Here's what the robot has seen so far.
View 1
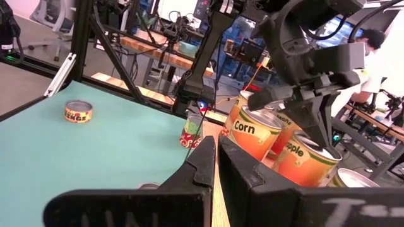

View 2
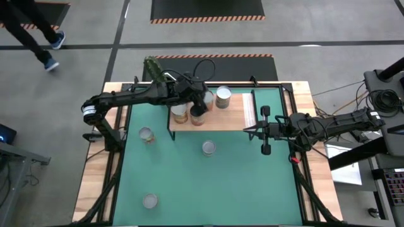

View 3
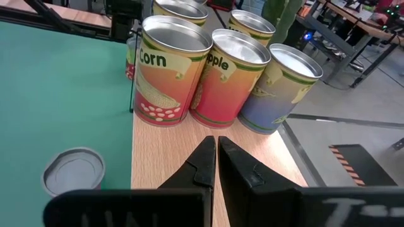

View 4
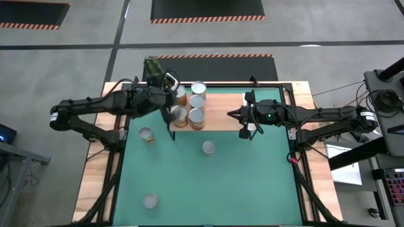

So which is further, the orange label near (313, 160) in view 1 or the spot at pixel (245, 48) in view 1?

the spot at pixel (245, 48) in view 1

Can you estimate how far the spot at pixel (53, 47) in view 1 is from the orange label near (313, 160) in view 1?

3.62 m

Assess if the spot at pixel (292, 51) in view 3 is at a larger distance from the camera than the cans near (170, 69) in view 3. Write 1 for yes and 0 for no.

1

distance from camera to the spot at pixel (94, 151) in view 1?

0.45 m

